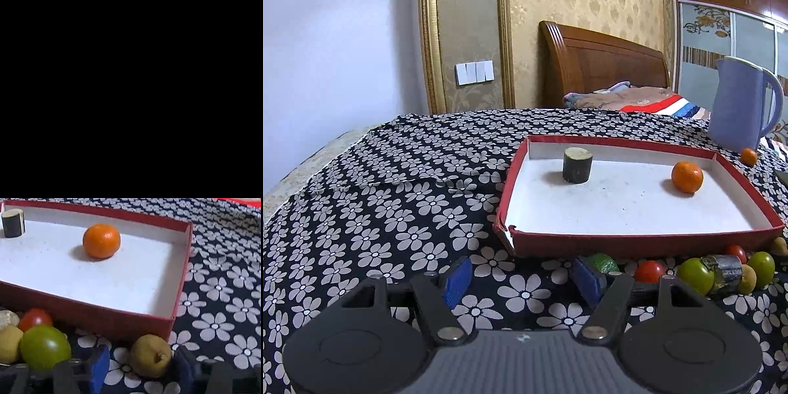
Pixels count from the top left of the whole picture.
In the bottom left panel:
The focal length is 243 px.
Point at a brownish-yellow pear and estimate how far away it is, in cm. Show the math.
Pixel: (151, 357)
Opposite edges: (141, 376), (159, 337)
Size in the image = sqrt((159 - 141)^2 + (376 - 337)^2) = 43 px
Actual size: about 2.8 cm
Depth = focal length * actual size / size in the image = 243 * 2.8 / 43 = 15.8 cm
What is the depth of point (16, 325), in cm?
16.3
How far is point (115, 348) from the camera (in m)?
0.17
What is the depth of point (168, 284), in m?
0.24
